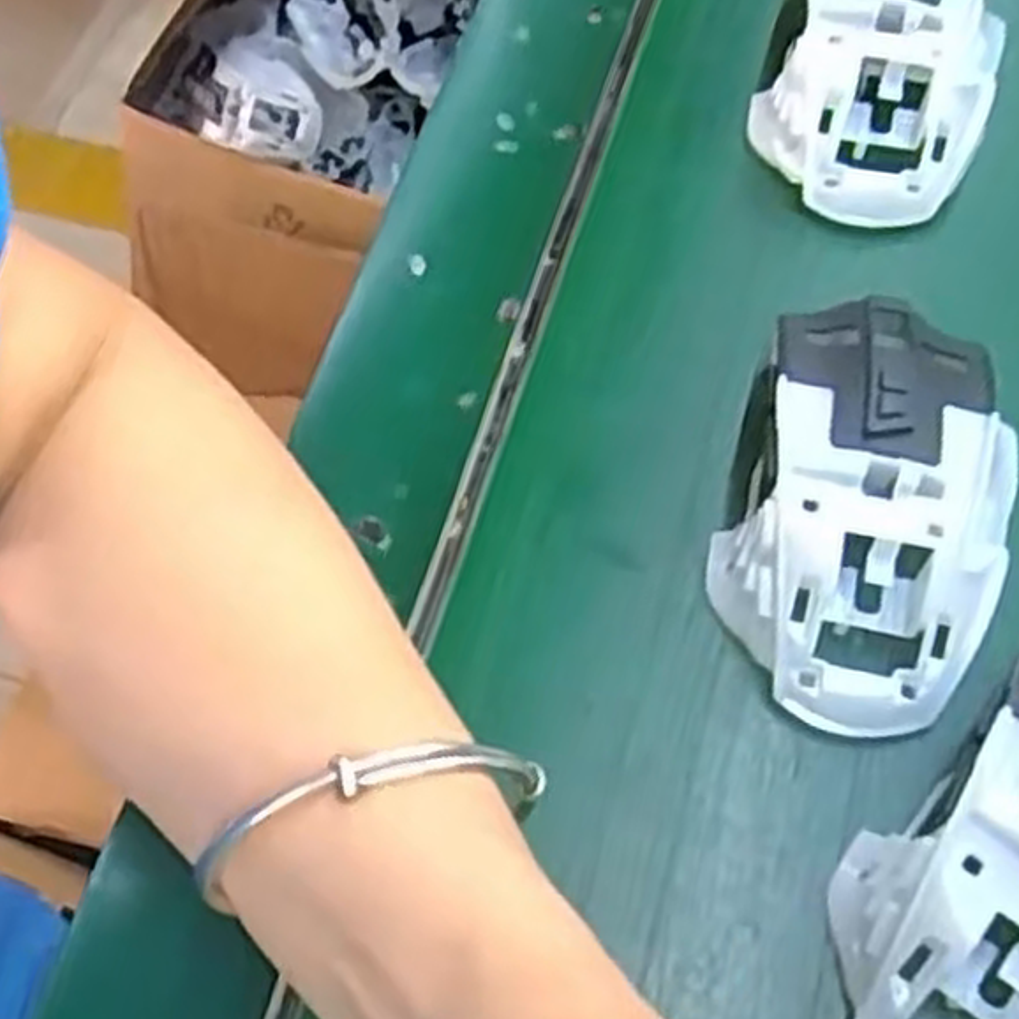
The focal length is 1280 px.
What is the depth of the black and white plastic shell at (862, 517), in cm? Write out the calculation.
Edge pixels: (867, 297), (867, 740)
Physical span ≈ 10.9 cm
Span in pixels = 740 - 297 = 443 px
Depth = focal length * physical span / span in pixels = 1280 * 10.9 / 443 = 31.5 cm
